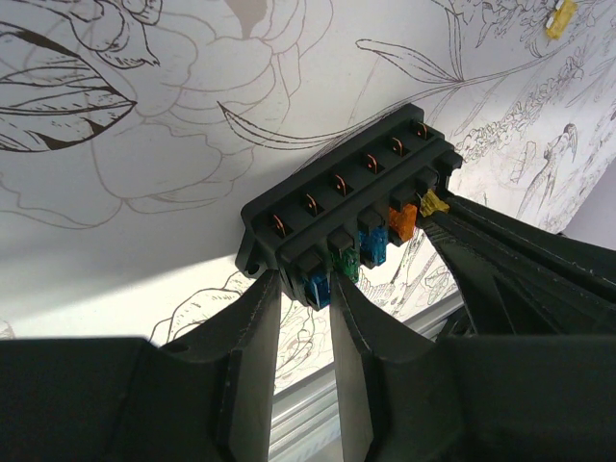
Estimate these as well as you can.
To bring the tool in line with the green fuse at (347, 260), nudge it right.
To bring the tool in line with the thin yellow fuse at (430, 202), nudge it right.
To bring the tool in line with the blue fuse at (372, 244), nudge it right.
